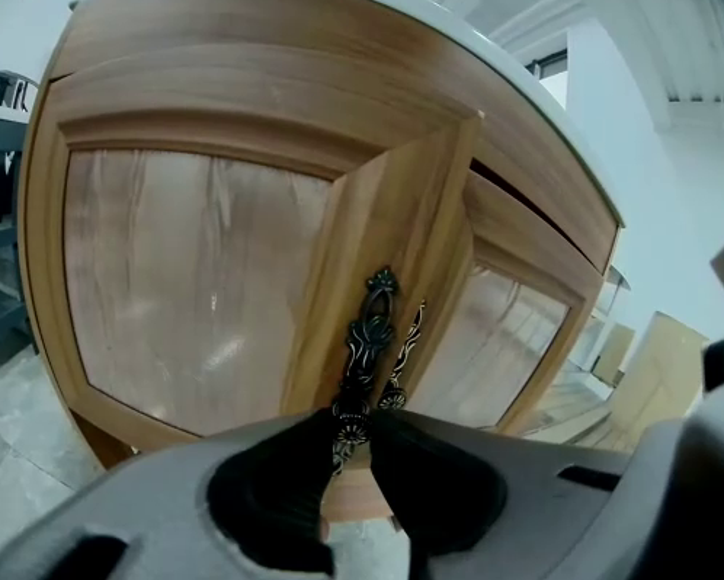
Query: For the log: distance between the spot at pixel x=521, y=285 and the spot at pixel x=237, y=263? Give it in centimetres. A rough figure will do. Number only.
Result: 21
Query: How far would I have to move to get from the spot at pixel x=220, y=342 to the spot at pixel x=207, y=292 in a straight line? Give it in centimetres. A rough figure will do. Number only.
Result: 3
Query: What depth does the camera see the spot at pixel x=186, y=233 at? Give it in centimetres. A rough figure will do. Number only.
Result: 10
Query: Is the spot at pixel x=521, y=285 in excess of 7 centimeters from the lens? True or false?
Result: True
Query: Estimate how far from the lens the spot at pixel x=220, y=342 is. Give it in centimetres. A rough figure will do. Number only.
Result: 12
Query: Say the depth of the spot at pixel x=237, y=263. Give it in centimetres. A rough figure will do. Number only.
Result: 11
Query: Depth reading at the spot at pixel x=207, y=292? Give it in centimetres. A rough figure will do. Number only.
Result: 11
Query: What's the range from the camera to the spot at pixel x=210, y=182? Give it in centimetres. A rough figure will do. Number only.
Result: 10
